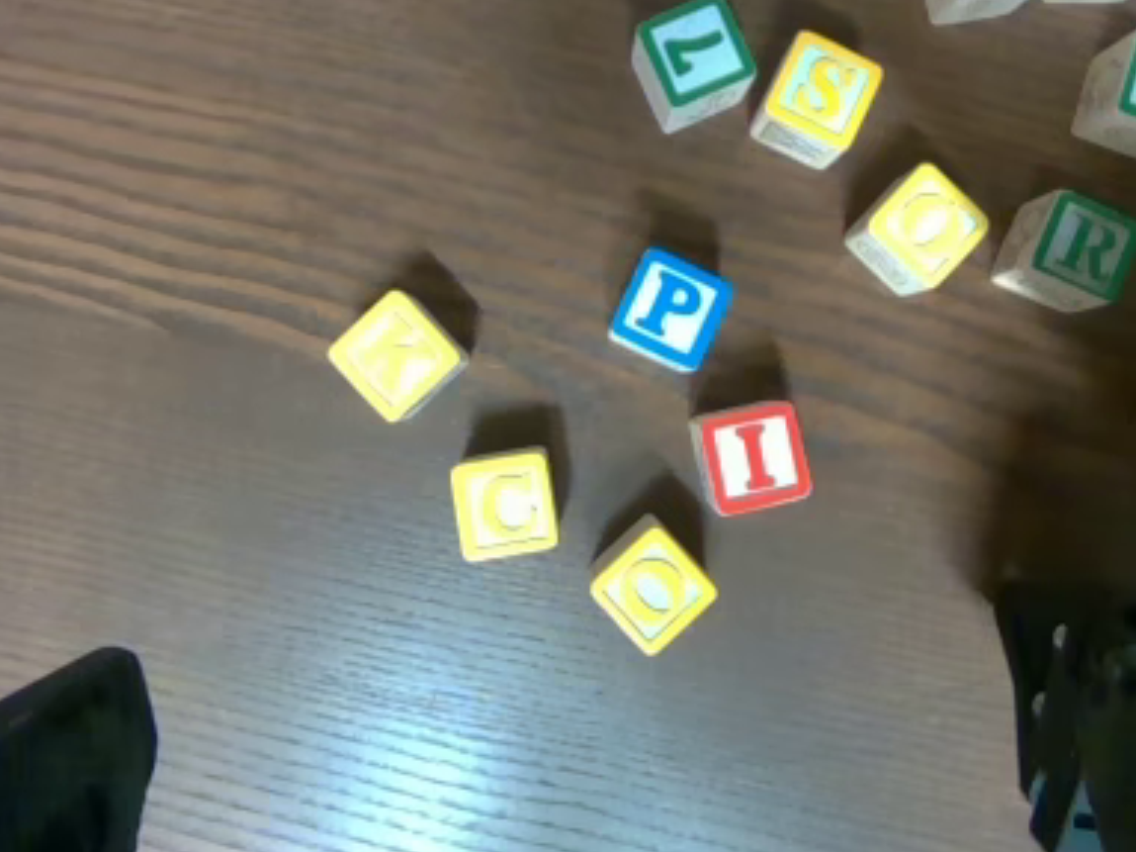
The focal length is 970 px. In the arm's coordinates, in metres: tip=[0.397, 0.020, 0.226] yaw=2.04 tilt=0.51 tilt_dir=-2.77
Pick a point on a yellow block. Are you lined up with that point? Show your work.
Yellow block: at (499, 485)
Where the gripper would land: (568, 501)
Gap right in the picture ≈ -0.021 m
Gap up in the picture ≈ 0.007 m
Picture right, in the arm's axes = (cos(yaw), sin(yaw)) = (cos(2.04), sin(2.04)) = (-0.452, 0.892)
Picture up, in the arm's axes = (-sin(yaw), cos(yaw)) = (-0.892, -0.452)
Move = gap right × picture right + gap up × picture up = -0.021 × (-0.452, 0.892) + 0.007 × (-0.892, -0.452) = (0.003, -0.022) m
Goal = tip + move = (0.397, 0.020) + (0.003, -0.022) = (0.400, -0.002) m
Length of the move = √(0.003² + (-0.022)²) = 0.022 m
Lined up (within 0.02 m)? 0.022 ≥ 0.02, so no
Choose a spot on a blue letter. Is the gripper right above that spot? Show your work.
Blue letter: at (677, 295)
Where the gripper would land: (568, 501)
Gap right in the picture ≈ 0.033 m
Gap up in the picture ≈ 0.066 m
Picture right, in the arm's axes = (cos(yaw), sin(yaw)) = (cos(2.04), sin(2.04)) = (-0.452, 0.892)
Picture up, in the arm's axes = (-sin(yaw), cos(yaw)) = (-0.892, -0.452)
Move = gap right × picture right + gap up × picture up = 0.033 × (-0.452, 0.892) + 0.066 × (-0.892, -0.452) = (-0.074, 0.000) m
Goal = tip + move = (0.397, 0.020) + (-0.074, 0.000) = (0.323, 0.020) m
Length of the move = √((-0.074)² + 0.000²) = 0.074 m
Lined up (within 0.02 m)? 0.074 ≥ 0.02, so no
